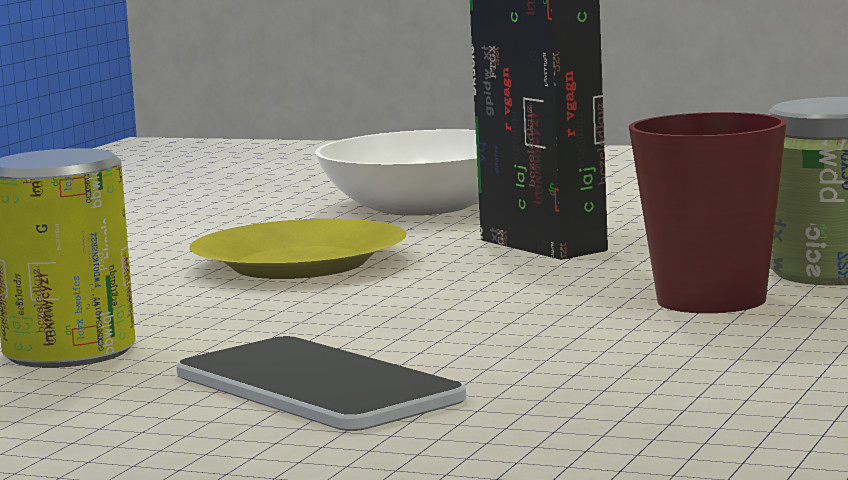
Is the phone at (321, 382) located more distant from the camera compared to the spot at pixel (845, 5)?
No

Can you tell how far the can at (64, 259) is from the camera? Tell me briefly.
The can at (64, 259) is at a depth of 1.14 meters.

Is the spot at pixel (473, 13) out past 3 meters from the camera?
No

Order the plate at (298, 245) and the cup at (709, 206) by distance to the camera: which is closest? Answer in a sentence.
Looking at the plate at (298, 245) and the cup at (709, 206), the camera sits closer to the cup.

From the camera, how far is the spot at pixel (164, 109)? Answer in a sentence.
The distance between the lens and the spot at pixel (164, 109) is 5.20 meters.

